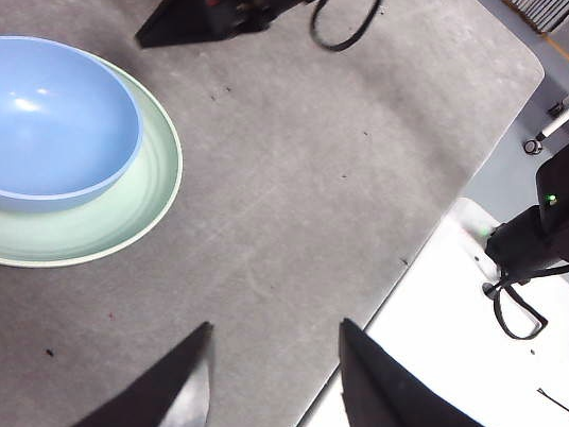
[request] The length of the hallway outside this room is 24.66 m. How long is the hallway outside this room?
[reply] The hallway outside this room is 24.66 m long.
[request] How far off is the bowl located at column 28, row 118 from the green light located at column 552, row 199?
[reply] about 45.0 cm
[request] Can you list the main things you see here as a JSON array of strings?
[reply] ["blue bowl", "pale green plate", "grey tabletop", "black robot parts", "black cables", "white surface", "caster wheel", "gripper fingers"]
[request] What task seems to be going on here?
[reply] Robotic tabletop handling of dishes
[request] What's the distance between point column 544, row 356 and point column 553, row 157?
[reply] about 19.8 cm
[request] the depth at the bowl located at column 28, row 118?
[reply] about 37.0 cm
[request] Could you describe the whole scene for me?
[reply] A blue bowl sits on a pale green dish on a mottled grey tabletop, with dark gripper fingers showing at the bottom edge. Other black robotic parts with cables appear at the top and on the right. Beyond the table edge there is a white surface and a bit of floor with a caster wheel.
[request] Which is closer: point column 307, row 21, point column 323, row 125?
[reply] point column 323, row 125
